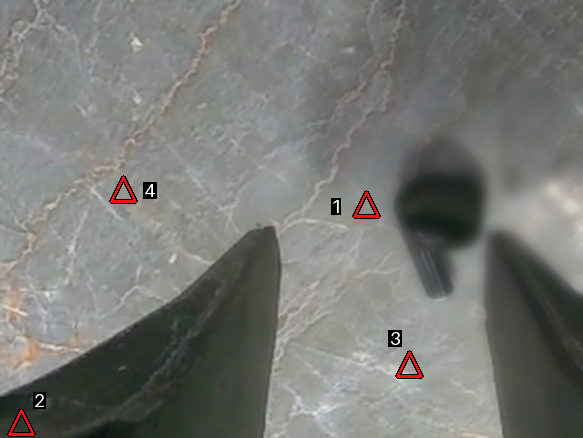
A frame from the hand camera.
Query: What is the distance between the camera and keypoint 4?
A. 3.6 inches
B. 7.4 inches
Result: B. 7.4 inches
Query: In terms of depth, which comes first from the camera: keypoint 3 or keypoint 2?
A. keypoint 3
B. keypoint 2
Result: B. keypoint 2
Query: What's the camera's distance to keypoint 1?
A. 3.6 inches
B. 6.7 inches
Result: B. 6.7 inches
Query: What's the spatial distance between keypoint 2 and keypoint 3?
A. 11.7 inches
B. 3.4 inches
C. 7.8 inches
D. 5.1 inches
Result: D. 5.1 inches
